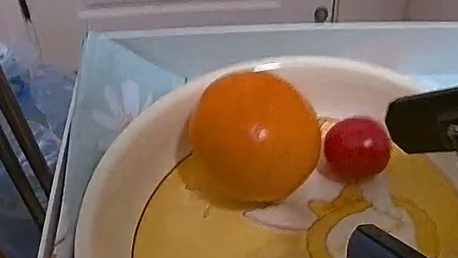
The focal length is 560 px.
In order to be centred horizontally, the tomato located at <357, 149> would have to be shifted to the left.
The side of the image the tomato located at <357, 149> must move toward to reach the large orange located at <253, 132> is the left.
